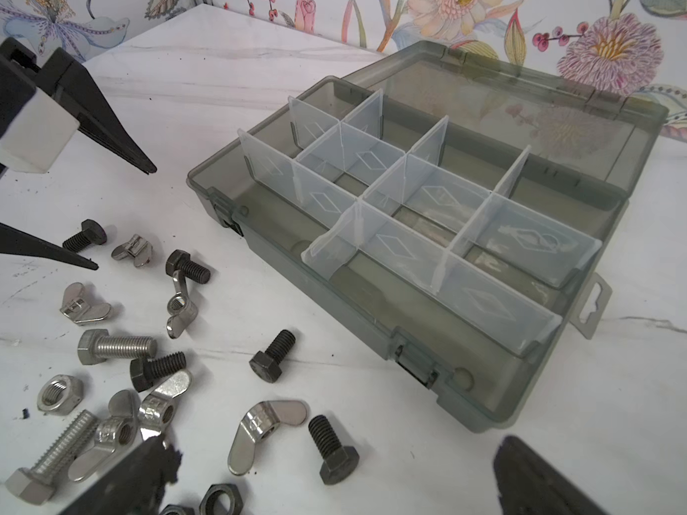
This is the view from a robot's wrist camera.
In the displayed image, does the box seen at <355, 313> lie down or up relative to the black screw seen at <331, 447>?
A: down
B: up
Answer:
B
Horizontally in the image, which side of the box seen at <355, 313> is the gripper on?
A: right
B: left
Answer:
B
Would the gripper's fingertips pass the box seen at <355, 313> on a forward move of 19 centimeters?
A: Yes
B: No
Answer:
A
